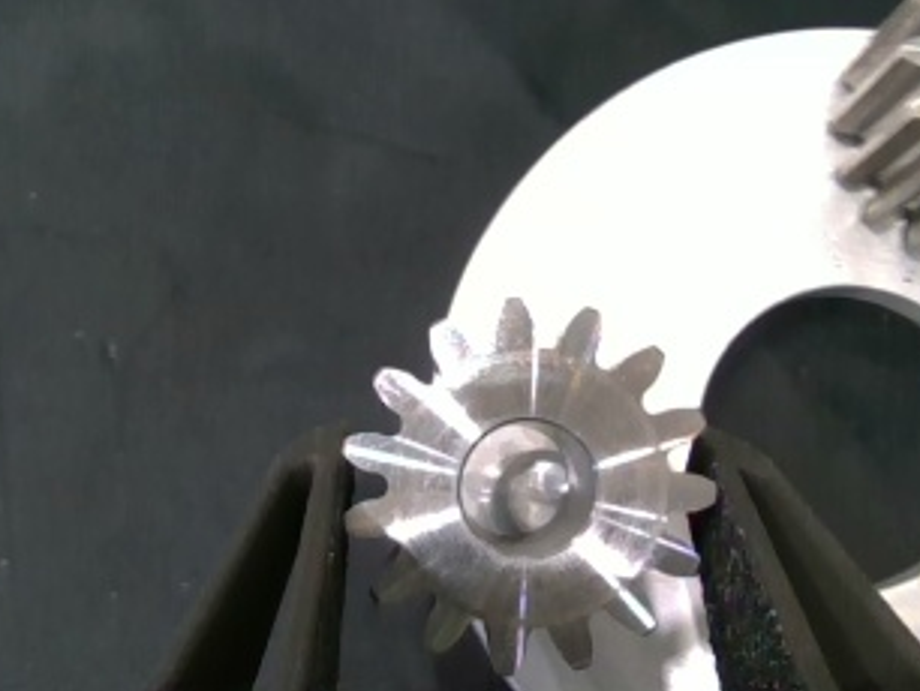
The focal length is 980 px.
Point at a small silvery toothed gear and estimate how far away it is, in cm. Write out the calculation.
Pixel: (533, 506)
Opposite edges: (445, 323), (595, 611)
Apparent size = √((595 - 445)² + (611 - 323)²) = 325 px
Real size ≈ 3.6 cm
Distance from the camera = focal length · real size / apparent size = 980 · 3.6 / 325 = 10.9 cm
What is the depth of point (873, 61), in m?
0.147
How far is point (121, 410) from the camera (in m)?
0.169
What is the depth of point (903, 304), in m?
0.163
